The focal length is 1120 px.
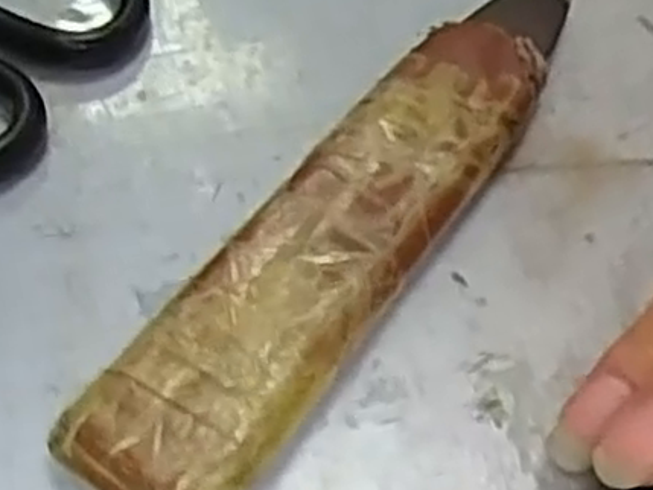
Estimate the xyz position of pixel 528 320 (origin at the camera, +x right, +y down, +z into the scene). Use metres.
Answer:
(0.047, 0.018, 0.267)

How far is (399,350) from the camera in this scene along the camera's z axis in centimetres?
25.9

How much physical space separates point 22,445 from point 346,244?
0.084 m

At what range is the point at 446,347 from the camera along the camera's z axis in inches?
10.25

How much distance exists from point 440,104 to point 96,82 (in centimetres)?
9.2

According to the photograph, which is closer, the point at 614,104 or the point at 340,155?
the point at 340,155

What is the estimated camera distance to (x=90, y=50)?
0.299 meters

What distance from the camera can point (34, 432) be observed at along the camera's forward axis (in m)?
0.241

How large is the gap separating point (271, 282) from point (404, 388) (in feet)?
0.127

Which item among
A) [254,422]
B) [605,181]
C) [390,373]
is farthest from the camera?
[605,181]

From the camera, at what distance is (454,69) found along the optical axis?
0.950 feet

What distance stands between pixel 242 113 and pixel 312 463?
0.344ft

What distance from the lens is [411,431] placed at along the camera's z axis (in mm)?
248

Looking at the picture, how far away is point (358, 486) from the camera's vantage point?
0.786 ft

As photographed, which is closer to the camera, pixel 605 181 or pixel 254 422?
pixel 254 422

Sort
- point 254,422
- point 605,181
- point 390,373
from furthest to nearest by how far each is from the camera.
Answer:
point 605,181 > point 390,373 > point 254,422

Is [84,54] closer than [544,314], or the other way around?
[544,314]

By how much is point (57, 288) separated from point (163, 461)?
0.062 meters

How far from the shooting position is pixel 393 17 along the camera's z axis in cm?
32.8

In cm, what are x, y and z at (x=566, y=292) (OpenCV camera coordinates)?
(5.8, 1.2, 27.4)

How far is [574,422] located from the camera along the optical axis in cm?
23.7

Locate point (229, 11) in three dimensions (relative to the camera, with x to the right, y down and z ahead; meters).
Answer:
(-0.028, -0.067, 0.323)

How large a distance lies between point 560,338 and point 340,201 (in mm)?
61
